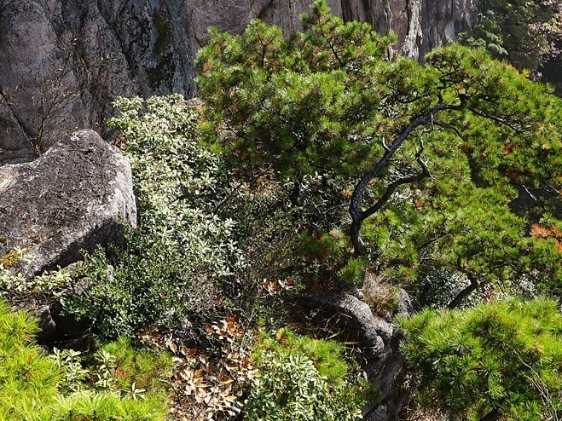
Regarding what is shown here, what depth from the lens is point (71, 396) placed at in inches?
94.5

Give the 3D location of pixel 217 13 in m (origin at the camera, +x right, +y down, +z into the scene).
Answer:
(-1.21, -3.89, 11.75)

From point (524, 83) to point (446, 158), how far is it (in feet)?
4.45

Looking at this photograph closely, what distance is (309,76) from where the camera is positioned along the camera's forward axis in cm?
593

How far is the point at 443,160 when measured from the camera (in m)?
6.70

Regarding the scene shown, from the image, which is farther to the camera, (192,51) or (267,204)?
(192,51)

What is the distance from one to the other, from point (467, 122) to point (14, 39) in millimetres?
7410

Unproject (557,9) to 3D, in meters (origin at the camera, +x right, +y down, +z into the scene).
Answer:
(9.14, -6.66, 18.13)

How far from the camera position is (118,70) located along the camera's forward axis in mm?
10881

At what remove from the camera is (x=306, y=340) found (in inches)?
200

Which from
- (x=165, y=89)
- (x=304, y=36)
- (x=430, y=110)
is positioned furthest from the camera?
(x=165, y=89)

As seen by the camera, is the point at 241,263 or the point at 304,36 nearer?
the point at 241,263

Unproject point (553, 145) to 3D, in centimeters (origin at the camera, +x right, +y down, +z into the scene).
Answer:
(283, -68, 562)

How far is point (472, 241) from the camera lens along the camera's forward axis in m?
6.16

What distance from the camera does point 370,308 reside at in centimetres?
657

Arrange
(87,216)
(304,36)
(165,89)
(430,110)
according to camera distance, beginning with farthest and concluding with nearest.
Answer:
(165,89) > (304,36) > (430,110) > (87,216)

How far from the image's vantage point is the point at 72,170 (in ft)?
17.5

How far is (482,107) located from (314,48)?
240cm

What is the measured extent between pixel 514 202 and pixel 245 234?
13737 mm

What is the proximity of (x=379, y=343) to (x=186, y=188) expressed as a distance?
8.80 feet

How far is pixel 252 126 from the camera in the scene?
6.09m

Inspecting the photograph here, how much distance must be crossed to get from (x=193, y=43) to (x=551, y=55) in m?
12.8

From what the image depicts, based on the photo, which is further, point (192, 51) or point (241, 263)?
point (192, 51)
